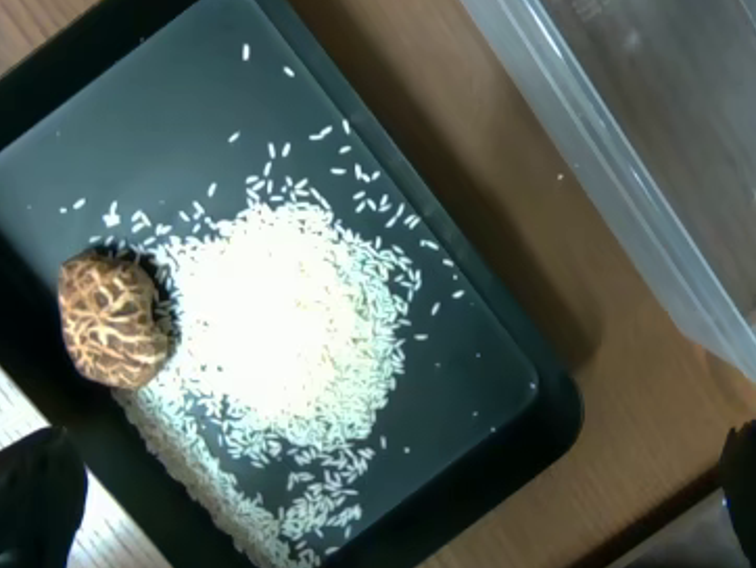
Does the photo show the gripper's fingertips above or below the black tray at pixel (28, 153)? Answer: Below.
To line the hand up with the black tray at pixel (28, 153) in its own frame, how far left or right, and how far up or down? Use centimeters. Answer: Left 17.5 centimeters, down 3.7 centimeters.
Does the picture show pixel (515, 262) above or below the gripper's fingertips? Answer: Above.
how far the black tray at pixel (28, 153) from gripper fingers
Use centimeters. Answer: Roughly 28.5 centimeters.
